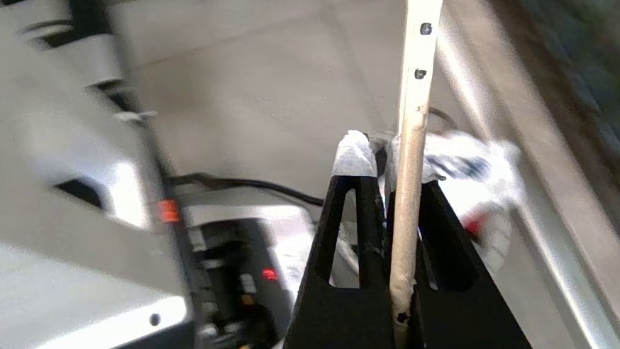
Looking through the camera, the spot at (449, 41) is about 1.3 metres away.
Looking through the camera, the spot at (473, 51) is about 1.2 metres away.
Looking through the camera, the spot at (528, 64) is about 1.1 metres away.
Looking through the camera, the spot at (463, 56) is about 1.3 metres away.
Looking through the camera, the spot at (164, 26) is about 1.6 metres away.
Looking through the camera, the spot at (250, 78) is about 1.5 metres away.
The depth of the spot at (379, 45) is 1.5 metres.
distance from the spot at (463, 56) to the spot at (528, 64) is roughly 0.2 metres
